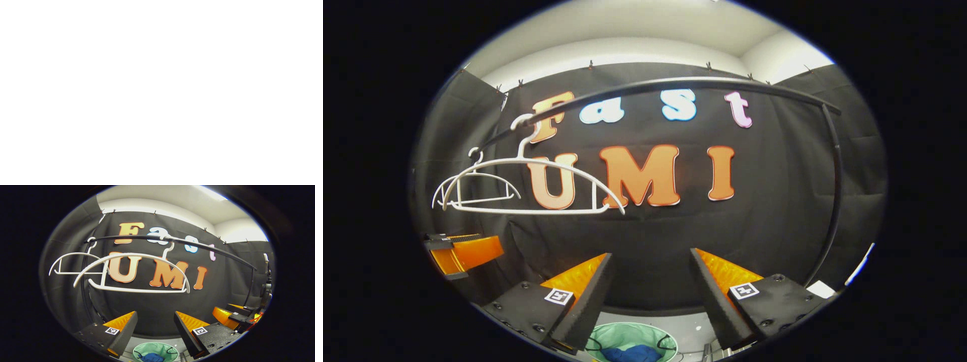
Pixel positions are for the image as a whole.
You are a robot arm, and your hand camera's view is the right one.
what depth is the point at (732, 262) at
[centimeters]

80.6 centimeters

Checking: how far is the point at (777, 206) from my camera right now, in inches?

31.9 inches

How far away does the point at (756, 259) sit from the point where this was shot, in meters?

0.812 meters

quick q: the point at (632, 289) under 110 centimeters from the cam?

Yep

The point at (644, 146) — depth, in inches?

30.6 inches

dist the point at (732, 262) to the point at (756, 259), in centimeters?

23.0 centimeters

